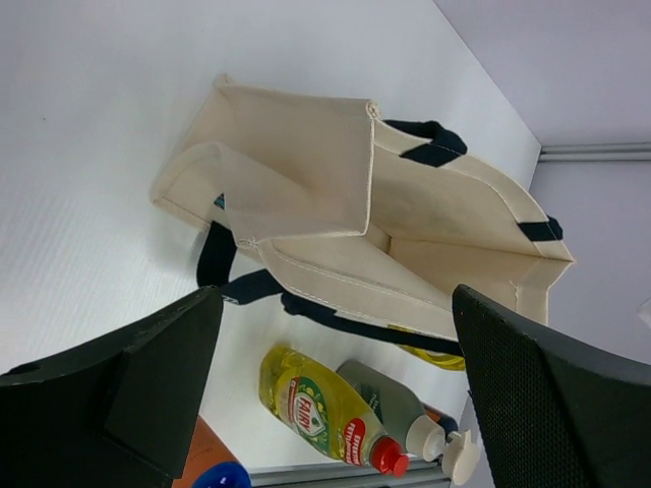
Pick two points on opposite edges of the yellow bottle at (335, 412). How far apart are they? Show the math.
True size ≈ 7.6 cm
Edge pixels: (311, 443), (354, 390)
Size in the image = √((354 − 311)² + (443 − 390)²) = 68 px
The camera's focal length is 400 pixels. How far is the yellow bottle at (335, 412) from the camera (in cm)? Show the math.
Distance from the camera = focal length × true size ÷ size in the image = 400 × 7.6 ÷ 68 = 44.7 cm
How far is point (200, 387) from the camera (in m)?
0.129
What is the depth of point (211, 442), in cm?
35.4
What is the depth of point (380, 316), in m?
0.294
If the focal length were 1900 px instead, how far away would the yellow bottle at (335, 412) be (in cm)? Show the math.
Distance from the camera = focal length × true size ÷ size in the image = 1900 × 7.6 ÷ 68 = 212.4 cm
